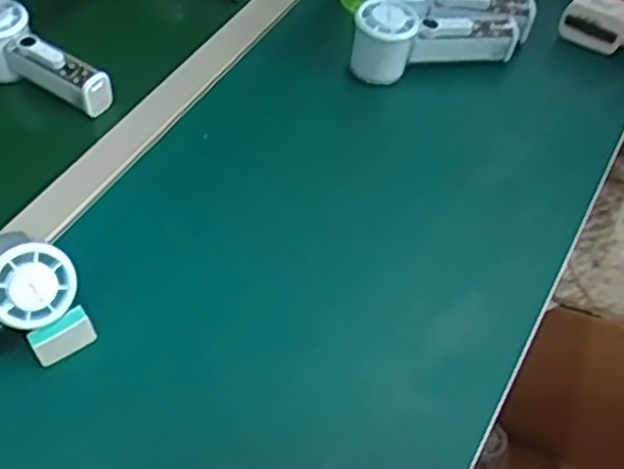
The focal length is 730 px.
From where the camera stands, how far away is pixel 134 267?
0.853m

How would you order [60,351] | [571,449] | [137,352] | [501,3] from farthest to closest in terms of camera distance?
[571,449]
[137,352]
[501,3]
[60,351]

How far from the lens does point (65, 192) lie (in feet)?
2.647

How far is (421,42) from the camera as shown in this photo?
2.167 ft

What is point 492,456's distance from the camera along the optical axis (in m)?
1.135

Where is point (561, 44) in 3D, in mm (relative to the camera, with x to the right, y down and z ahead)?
(248, -189, 732)

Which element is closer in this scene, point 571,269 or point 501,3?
point 501,3

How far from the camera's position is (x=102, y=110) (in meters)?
0.651

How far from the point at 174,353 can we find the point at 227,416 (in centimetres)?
10.6

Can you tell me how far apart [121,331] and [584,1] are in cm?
62.0

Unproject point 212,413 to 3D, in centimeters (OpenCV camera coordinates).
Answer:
(-12.6, 22.4, 91.6)

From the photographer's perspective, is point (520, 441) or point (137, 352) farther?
point (520, 441)

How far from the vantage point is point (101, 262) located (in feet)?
2.764

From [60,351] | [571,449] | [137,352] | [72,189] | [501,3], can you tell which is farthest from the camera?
[571,449]

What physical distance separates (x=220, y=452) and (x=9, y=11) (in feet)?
1.877

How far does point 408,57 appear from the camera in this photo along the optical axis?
66.9 centimetres

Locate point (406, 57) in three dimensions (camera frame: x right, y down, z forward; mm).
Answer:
(86, -161, 665)

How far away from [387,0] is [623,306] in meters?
0.458

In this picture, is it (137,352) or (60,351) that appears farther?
(137,352)

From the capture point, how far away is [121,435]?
89.5 centimetres

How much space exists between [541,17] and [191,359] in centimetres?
55.6

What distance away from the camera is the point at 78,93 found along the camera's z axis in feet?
2.074

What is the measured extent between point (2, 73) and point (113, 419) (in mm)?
435
